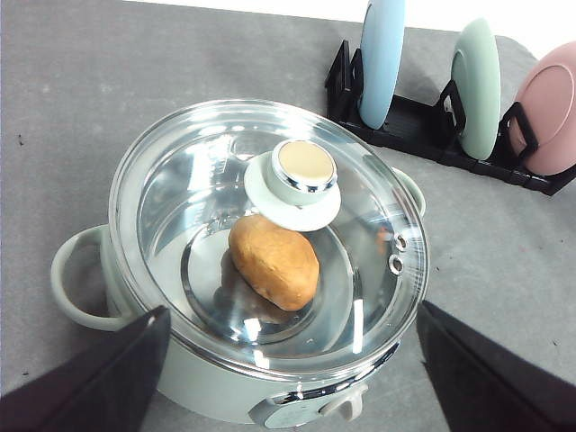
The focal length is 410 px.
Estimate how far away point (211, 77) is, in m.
0.60
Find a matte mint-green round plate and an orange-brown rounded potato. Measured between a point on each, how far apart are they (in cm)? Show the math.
Matte mint-green round plate: at (474, 60), depth ≈ 54.5 cm
Orange-brown rounded potato: at (274, 258), depth ≈ 33.4 cm
Offset across the image ≈ 34.9 cm
Depth offset = 54.5 − 33.4 = 21.1 cm
Total distance = √(offset across the image² + depth offset²) = √(34.9² + 21.1²) = 40.8 cm
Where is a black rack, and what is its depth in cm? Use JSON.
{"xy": [420, 130], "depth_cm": 67.6}
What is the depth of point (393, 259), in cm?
33.6
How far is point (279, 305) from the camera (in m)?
0.35
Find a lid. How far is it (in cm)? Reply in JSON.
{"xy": [178, 197], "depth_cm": 36.1}
